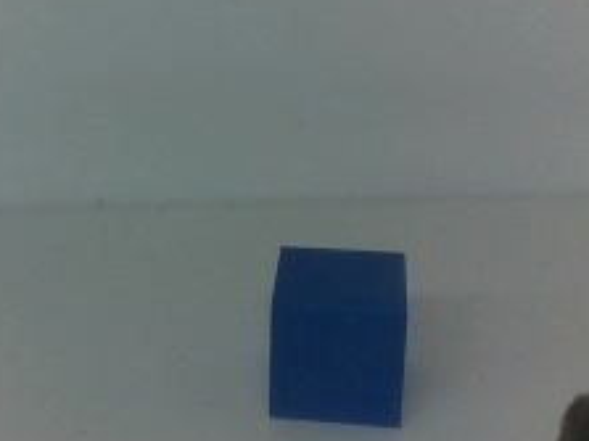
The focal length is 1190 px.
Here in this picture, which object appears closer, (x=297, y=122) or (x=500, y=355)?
(x=500, y=355)

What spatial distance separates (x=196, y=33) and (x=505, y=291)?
0.20 m

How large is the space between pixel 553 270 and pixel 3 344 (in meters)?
0.26

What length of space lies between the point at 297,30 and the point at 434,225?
12.2 centimetres

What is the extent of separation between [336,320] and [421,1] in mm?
217

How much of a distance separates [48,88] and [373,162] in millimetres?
175

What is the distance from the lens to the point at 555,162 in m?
0.65

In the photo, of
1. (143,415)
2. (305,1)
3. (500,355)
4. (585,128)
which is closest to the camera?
(143,415)

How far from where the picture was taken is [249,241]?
1.987ft

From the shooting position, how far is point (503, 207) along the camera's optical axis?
64.3cm

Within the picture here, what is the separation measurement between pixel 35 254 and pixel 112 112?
0.09m

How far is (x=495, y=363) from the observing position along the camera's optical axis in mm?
507

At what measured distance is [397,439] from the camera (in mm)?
459

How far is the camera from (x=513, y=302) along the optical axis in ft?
1.82

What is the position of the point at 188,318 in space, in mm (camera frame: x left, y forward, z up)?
(48, 537, -44)

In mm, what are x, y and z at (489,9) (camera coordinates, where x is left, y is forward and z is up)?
(-97, 609, 106)

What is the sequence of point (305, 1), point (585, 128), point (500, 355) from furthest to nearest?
point (585, 128) → point (305, 1) → point (500, 355)

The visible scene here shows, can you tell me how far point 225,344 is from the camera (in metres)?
0.52

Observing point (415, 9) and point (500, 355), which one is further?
point (415, 9)

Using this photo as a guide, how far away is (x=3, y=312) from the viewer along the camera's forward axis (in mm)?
537

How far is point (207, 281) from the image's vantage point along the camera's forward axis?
0.57m

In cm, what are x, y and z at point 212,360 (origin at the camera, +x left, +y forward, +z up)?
(3.5, 50.6, -5.9)
